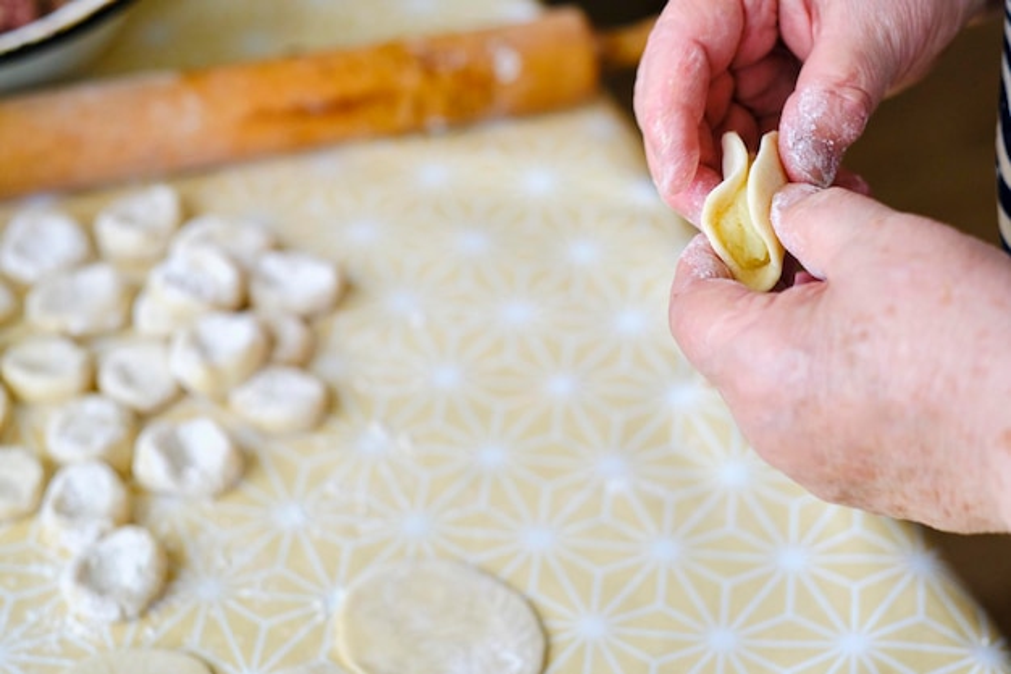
1. Depth of the raw dumpling at (x=746, y=212) from the viewer in m? Just the number.
0.641
2. How far into the scene is the spot at (x=173, y=403), counting from the camera in m? Just the number.
0.780
3. For this image, determine the depth of the spot at (x=780, y=314). (in m) Just the number.
0.574
4. From the viewpoint of this shot, is the spot at (x=478, y=337) under 0.3m away? (yes/no)
no
